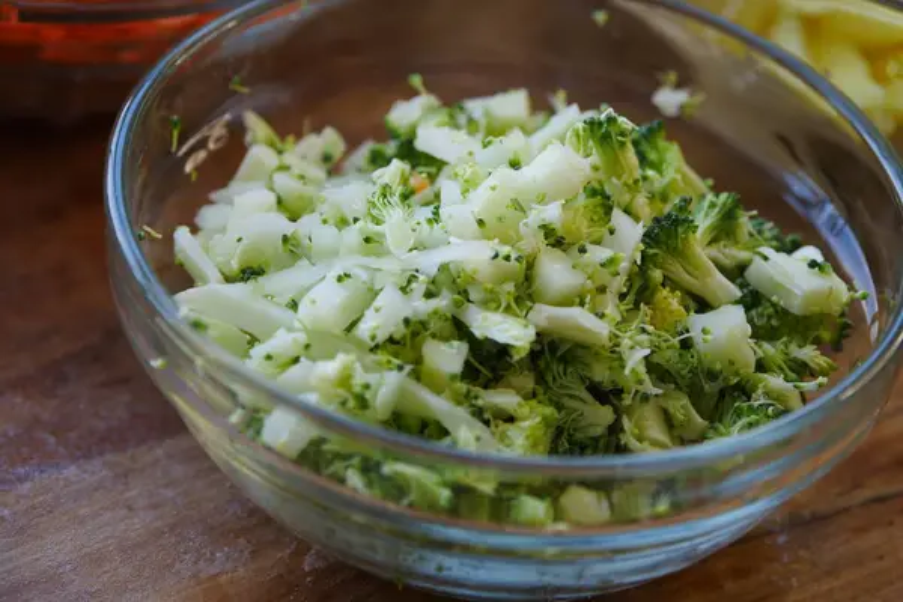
The depth of the white broccoli stem piece @ (238, 309) is 27.0 cm.
The true length of the white broccoli stem piece @ (238, 309), not its pixel size, is 2.0 cm.
